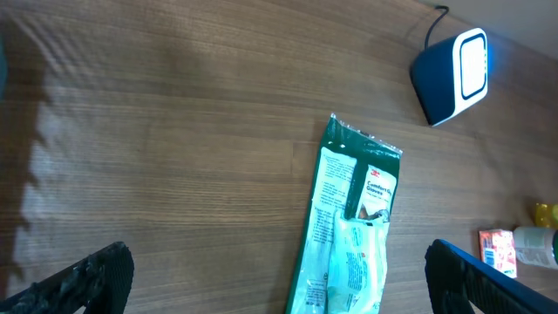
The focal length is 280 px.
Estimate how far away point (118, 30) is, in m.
0.287
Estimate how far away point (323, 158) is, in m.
0.352
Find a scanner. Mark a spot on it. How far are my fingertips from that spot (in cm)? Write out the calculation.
Where the fingertips would meet: pixel (277, 258), depth: about 9.5 cm
Scanner: pixel (453, 74), depth: about 39.1 cm
Ahead = object depth - fingertip depth = 39.1 - 9.5 = 29.6 cm
Right of the fingertips: about 24.2 cm
Down from the fingertips: about -15.0 cm
Straight-line distance = sqrt(ahead^2 + right^2 + down^2) = sqrt(29.6^2 + 24.2^2 + (-15.0)^2) = 41.1 cm
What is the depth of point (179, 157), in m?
0.294
